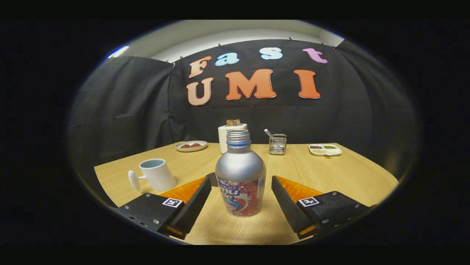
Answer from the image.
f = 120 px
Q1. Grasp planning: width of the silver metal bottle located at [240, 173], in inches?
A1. 2.8 in

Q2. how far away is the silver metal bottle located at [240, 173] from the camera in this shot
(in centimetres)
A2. 14.4 cm

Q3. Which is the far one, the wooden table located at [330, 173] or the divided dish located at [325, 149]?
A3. the divided dish

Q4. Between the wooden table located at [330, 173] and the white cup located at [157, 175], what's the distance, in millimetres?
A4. 507 mm

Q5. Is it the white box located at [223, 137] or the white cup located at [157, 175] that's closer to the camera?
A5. the white cup

